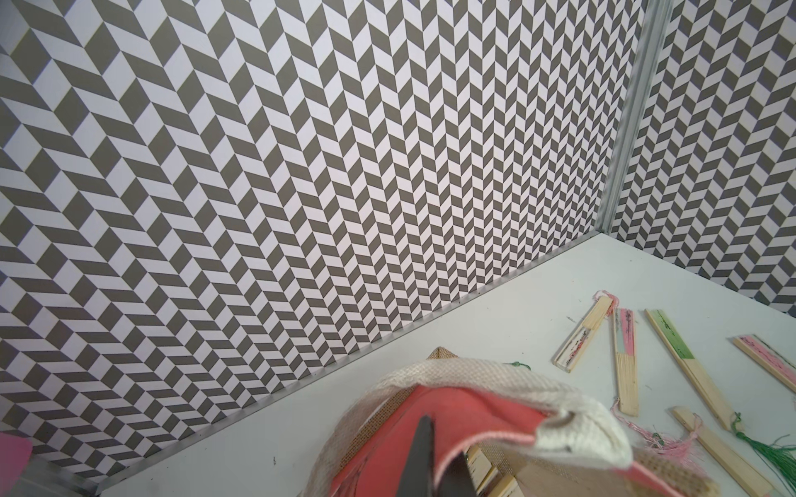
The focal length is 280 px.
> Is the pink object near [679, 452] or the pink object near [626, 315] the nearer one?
the pink object near [679, 452]
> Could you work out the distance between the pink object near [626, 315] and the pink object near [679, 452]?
22.7 cm
